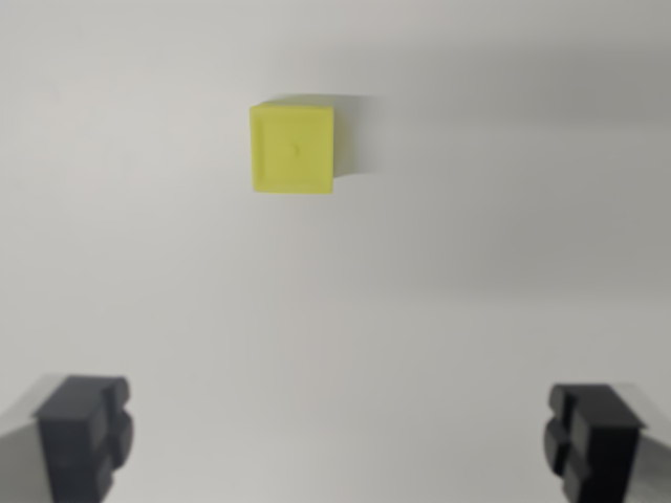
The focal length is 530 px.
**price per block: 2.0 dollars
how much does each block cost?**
each block costs 2.0 dollars.

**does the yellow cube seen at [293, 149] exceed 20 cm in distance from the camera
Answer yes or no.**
yes

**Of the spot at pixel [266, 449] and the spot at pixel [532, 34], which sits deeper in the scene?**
the spot at pixel [266, 449]

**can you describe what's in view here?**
a single yellow cube sits on a plain, light grey surface, with soft shadows falling off to the right. the dark tips of a gripper poke in at the bottom left and bottom right corners. nothing else is on the surface.

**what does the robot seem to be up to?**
probably reaching for a block

